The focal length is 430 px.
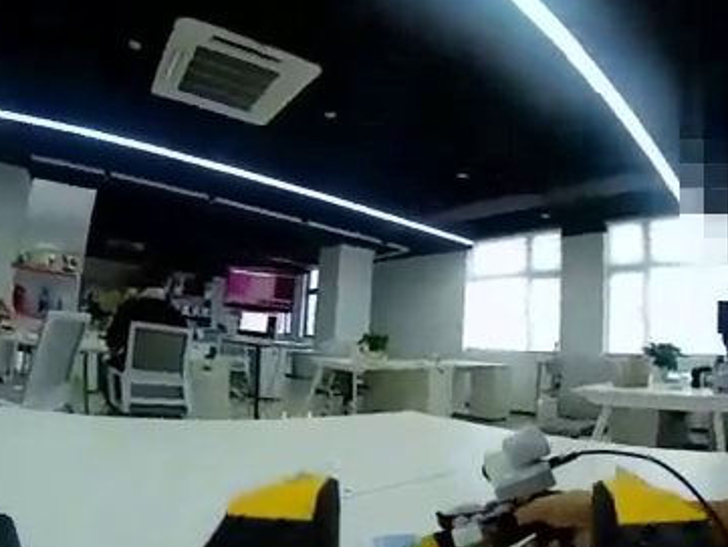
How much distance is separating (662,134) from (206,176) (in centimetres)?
480.5

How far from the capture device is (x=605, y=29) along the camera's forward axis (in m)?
1.803

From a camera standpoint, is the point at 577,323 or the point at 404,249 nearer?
the point at 577,323

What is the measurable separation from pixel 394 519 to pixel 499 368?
4.672m

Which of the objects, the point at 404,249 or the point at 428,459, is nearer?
the point at 428,459

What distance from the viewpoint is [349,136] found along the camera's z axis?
11.456ft

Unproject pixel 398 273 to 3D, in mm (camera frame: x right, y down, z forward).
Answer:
(588, 2, 7308)

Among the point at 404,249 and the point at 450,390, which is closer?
the point at 450,390

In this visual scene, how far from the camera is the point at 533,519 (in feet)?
1.128

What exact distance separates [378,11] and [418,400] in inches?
142.59

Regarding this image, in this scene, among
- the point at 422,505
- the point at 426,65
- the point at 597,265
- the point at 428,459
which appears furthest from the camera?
the point at 597,265

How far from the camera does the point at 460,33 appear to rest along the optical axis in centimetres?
212.4

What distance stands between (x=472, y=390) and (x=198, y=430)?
4562 millimetres

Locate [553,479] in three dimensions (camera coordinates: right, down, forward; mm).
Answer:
(185, 214, 368)

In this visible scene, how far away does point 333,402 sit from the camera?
4.942 meters

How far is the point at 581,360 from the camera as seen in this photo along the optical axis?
448.9 centimetres

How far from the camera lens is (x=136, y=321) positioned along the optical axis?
235.8cm

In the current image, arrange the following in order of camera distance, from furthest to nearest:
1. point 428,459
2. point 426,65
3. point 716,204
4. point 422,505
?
point 716,204 > point 426,65 > point 428,459 > point 422,505

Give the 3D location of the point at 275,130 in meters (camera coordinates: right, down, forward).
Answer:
(-0.797, -1.198, 3.444)

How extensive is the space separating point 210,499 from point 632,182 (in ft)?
14.497

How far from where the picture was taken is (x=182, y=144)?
365.1 cm

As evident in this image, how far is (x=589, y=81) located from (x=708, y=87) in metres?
1.002

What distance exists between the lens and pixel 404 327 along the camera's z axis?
6.881 m
